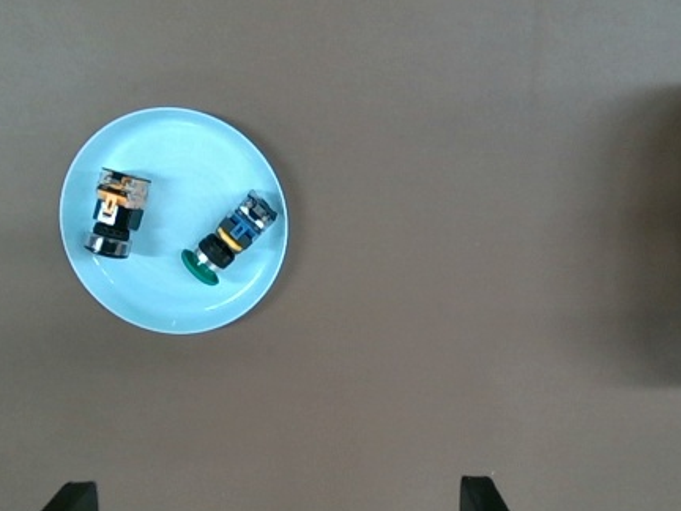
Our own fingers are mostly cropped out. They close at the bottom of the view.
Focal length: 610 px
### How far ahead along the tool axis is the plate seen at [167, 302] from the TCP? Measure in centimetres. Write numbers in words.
Thirty-six centimetres.

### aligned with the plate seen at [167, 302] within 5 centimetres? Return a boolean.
False

